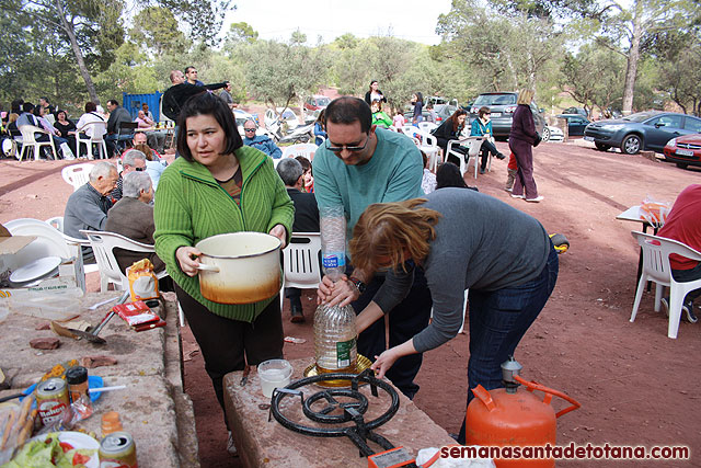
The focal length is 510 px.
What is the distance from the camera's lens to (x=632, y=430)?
10.5 ft

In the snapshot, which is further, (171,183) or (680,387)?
(680,387)

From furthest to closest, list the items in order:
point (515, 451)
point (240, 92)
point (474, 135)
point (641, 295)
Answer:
point (240, 92) > point (474, 135) > point (641, 295) > point (515, 451)

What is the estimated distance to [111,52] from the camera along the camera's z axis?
24828 millimetres

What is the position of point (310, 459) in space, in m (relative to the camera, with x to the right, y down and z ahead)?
(-0.14, 0.77, 1.72)

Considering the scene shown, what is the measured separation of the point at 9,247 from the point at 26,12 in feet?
72.5

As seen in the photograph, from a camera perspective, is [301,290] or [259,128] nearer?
[301,290]

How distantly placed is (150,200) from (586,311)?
4.39 m

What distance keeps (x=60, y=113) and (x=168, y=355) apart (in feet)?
45.7

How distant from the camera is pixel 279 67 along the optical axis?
84.9 feet

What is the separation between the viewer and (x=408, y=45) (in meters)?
33.2

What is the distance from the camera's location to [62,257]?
14.1 feet

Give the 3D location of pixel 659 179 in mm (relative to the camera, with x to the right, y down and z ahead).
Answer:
(7461, -1320, 12180)

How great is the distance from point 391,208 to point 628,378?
10.0 ft

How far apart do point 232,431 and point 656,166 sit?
15.1 meters

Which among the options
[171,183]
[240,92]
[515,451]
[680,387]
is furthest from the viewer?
[240,92]

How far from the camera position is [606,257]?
6.95m

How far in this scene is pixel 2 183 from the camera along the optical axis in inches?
420

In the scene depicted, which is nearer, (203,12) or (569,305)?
(569,305)

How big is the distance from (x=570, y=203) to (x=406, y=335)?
321 inches

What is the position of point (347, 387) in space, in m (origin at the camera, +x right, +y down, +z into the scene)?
(-0.01, 0.65, 2.15)

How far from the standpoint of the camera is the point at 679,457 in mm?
2941

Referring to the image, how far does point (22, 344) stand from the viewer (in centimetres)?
240
